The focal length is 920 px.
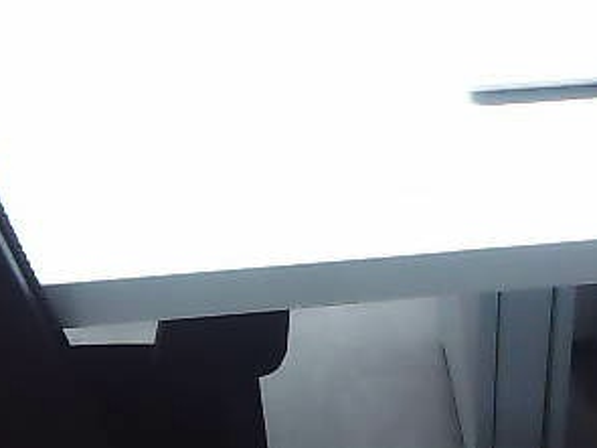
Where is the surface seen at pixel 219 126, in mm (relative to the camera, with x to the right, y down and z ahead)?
(-47, -59, 564)

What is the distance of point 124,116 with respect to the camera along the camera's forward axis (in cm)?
58.7

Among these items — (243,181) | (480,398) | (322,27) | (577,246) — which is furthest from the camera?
(480,398)

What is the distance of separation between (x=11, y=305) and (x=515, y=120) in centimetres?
30.0

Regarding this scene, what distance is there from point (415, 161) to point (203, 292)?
0.477ft

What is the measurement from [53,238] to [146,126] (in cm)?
12.9

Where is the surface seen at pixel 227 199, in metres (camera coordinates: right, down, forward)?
(-0.036, -0.012, 0.481)

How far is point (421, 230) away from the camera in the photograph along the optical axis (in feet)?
1.444

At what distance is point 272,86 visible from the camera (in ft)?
2.015

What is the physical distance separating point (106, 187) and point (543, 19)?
0.367 metres

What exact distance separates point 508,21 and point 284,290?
1.168 ft

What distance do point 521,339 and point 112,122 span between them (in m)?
0.772

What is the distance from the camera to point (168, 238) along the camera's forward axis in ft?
1.488

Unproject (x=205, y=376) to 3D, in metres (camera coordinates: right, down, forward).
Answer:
(-0.053, 0.087, 0.530)

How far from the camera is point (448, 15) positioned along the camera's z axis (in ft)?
2.342

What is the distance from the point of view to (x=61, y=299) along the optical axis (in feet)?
1.419

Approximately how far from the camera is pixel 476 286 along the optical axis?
1.429 feet

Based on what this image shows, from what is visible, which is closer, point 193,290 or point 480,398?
point 193,290

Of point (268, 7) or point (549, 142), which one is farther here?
point (268, 7)

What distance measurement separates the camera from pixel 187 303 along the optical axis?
1.435 ft

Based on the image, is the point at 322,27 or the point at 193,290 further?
the point at 322,27

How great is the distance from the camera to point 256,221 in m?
0.460

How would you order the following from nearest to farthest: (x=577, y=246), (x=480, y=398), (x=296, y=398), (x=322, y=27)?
(x=577, y=246)
(x=322, y=27)
(x=480, y=398)
(x=296, y=398)
